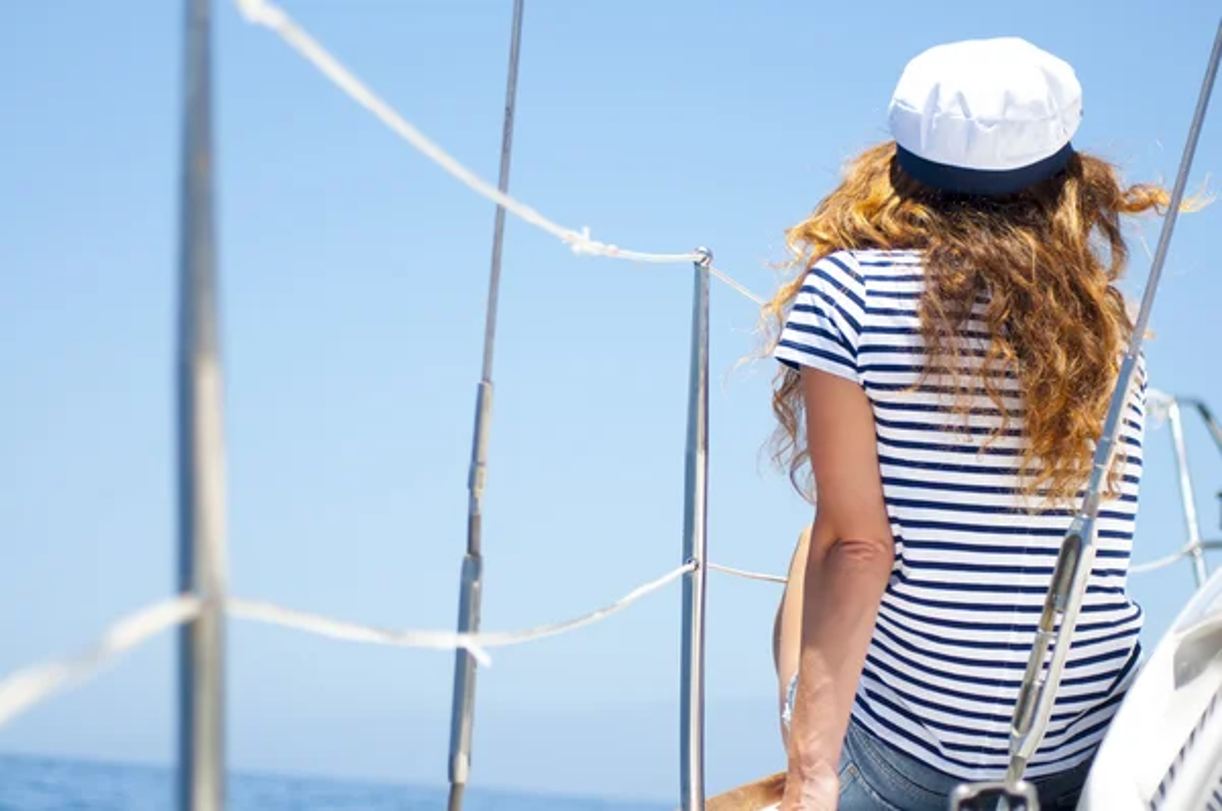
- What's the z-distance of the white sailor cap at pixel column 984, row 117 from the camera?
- The white sailor cap at pixel column 984, row 117 sits about 2912mm away.
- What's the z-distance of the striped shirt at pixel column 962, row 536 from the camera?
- The striped shirt at pixel column 962, row 536 sits about 2915mm away.
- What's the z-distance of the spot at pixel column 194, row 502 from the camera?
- The spot at pixel column 194, row 502 sits about 1834mm away.
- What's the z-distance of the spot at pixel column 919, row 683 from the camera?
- The spot at pixel column 919, row 683 sits about 2972mm away.
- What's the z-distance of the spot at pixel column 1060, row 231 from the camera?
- The spot at pixel column 1060, row 231 sits about 2952mm away.
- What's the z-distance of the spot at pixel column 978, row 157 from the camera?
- The spot at pixel column 978, row 157 sits about 2935mm away.
